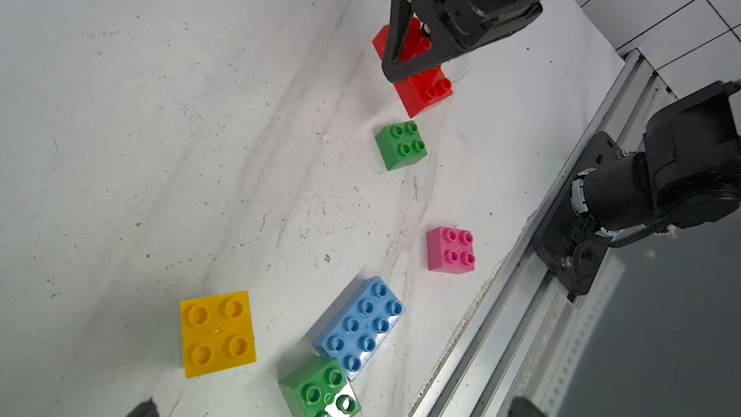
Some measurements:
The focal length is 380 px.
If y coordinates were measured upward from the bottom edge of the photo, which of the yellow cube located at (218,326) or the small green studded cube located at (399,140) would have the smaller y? the yellow cube
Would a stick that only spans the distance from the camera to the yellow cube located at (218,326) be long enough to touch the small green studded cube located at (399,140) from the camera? no
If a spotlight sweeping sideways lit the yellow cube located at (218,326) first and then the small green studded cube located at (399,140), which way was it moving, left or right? right
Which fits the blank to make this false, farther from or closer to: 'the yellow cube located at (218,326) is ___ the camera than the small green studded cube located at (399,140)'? farther from
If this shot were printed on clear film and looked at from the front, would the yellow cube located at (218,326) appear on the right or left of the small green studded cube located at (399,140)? left
